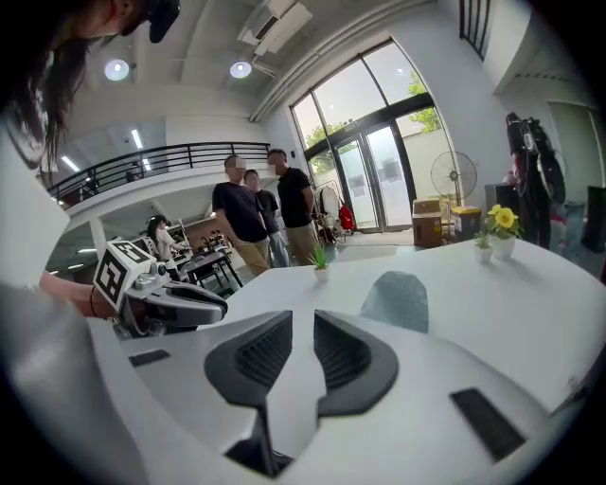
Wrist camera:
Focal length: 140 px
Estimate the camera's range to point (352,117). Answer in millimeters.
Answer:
2651 millimeters
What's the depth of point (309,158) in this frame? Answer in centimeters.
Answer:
394.0 centimeters
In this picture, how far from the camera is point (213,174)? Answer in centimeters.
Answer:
323.0 centimeters
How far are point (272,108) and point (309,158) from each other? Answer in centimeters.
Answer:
229.8 centimeters
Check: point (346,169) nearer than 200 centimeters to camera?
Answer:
no
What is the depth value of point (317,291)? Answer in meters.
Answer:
0.437 meters
